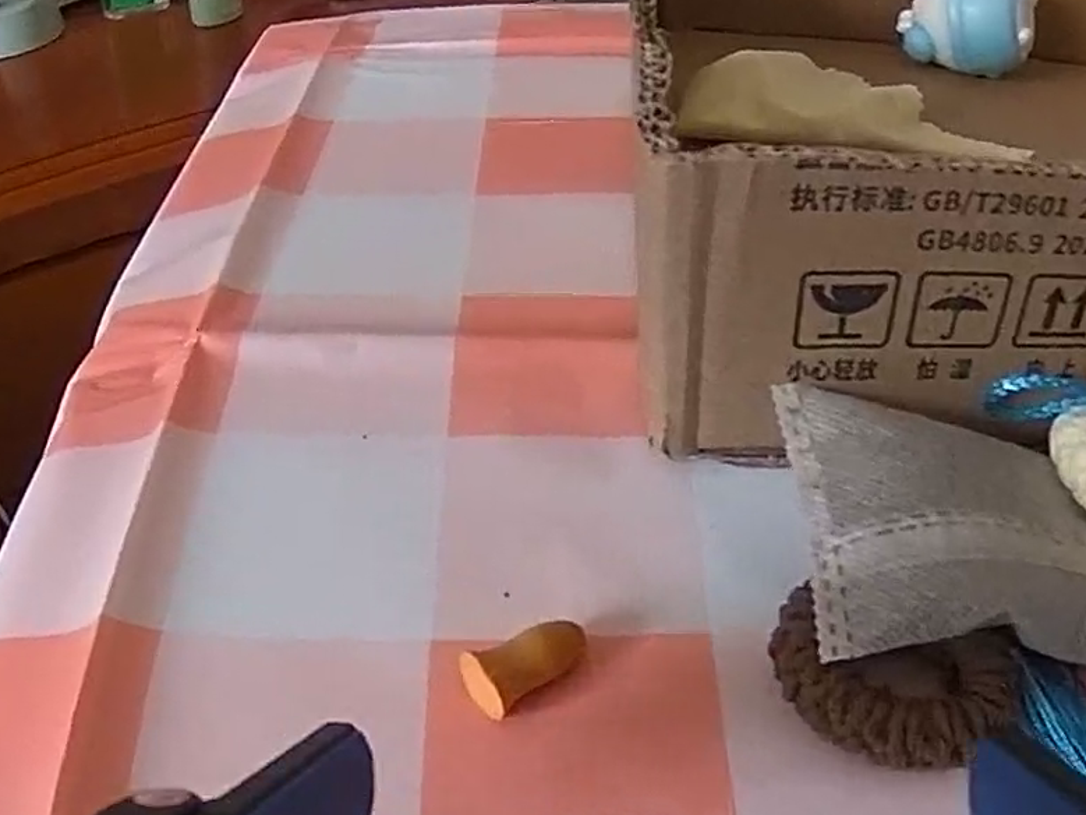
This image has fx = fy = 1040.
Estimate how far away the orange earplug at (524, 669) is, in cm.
19.1
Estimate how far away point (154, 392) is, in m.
0.23
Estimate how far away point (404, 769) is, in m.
0.17
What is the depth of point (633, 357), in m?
0.25
